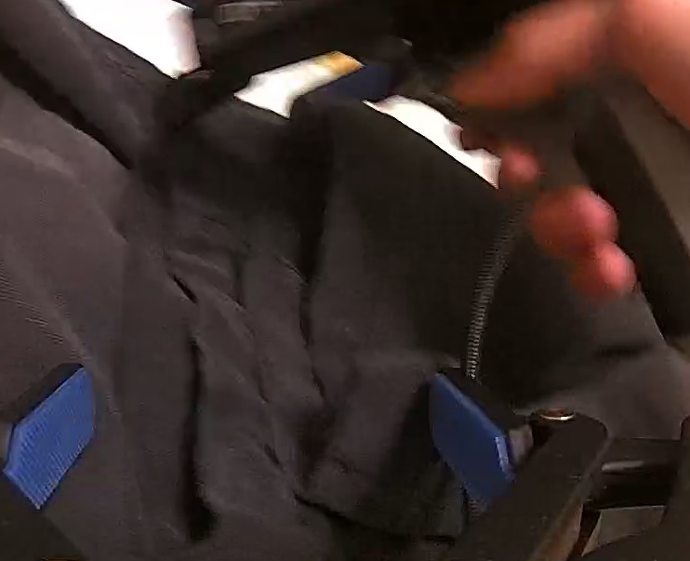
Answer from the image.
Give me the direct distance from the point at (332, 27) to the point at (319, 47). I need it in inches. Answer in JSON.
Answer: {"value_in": 0.4}
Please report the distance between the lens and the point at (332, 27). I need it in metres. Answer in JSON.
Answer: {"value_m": 0.214}
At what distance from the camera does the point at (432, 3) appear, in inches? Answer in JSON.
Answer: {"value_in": 8.1}
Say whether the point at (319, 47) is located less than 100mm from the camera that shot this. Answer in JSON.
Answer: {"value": false}
